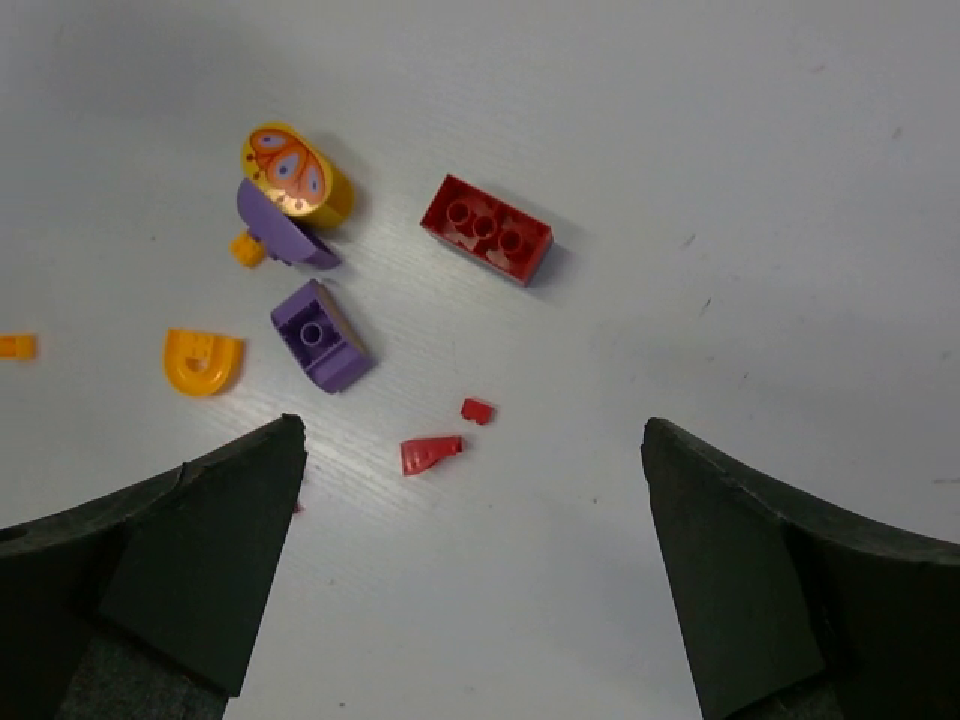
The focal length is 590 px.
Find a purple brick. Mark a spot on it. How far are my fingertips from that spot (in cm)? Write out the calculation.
Where the fingertips would meet: pixel (470, 430), depth ≈ 14.9 cm
Purple brick: pixel (327, 348), depth ≈ 34.1 cm
Forward = object depth − fingertip depth = 34.1 − 14.9 = 19.2 cm
Right of the fingertips ≈ -9.0 cm
Down from the fingertips ≈ -2.3 cm
Straight-line distance = √(forward² + right² + down²) = √(19.2² + (-9.0)² + (-2.3)²) = 21.3 cm
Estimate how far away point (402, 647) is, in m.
0.338
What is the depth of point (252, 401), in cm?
36.1
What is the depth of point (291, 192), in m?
0.328
